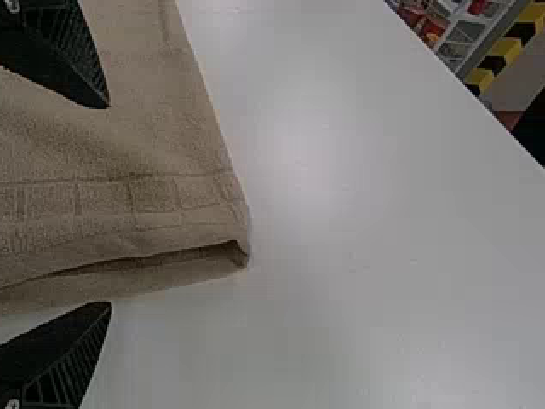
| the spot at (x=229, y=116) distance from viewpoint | 32.1 centimeters |
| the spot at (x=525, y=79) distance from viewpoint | 234.3 centimeters |
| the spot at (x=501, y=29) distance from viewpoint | 199.9 centimeters |
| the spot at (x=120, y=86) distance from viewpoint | 28.8 centimeters |
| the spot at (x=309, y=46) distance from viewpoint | 44.3 centimeters |
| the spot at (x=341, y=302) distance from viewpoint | 24.6 centimeters |
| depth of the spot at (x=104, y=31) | 32.4 centimeters |
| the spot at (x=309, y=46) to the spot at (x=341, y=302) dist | 32.1 centimeters |
